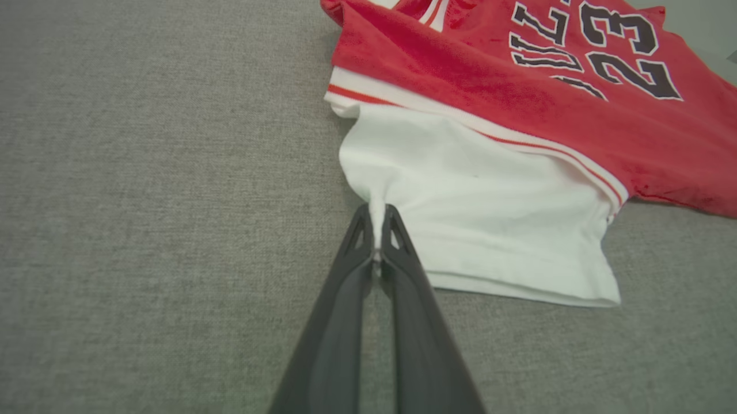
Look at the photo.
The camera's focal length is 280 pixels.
Q1. In this picture, how far from the camera is the spot at pixel (241, 163)? Report lengths in centimetres.
A1. 12.2

Q2. In this picture, how far from the camera is the spot at pixel (308, 50)? Report lengths in centimetres.
A2. 16.9

Q3. In this picture, how far from the camera is the spot at pixel (349, 129)? Report lengths in centimetres.
A3. 14.1

Q4. In this picture, how far from the camera is the spot at pixel (273, 150)? Report lengths in centimetres.
A4. 12.8

Q5. In this picture, how far from the camera is the spot at pixel (547, 315)? Report lengths in centimetres.
A5. 11.4

Q6. In this picture, how far from the camera is the spot at pixel (483, 63)? Report lengths in centimetres.
A6. 15.3

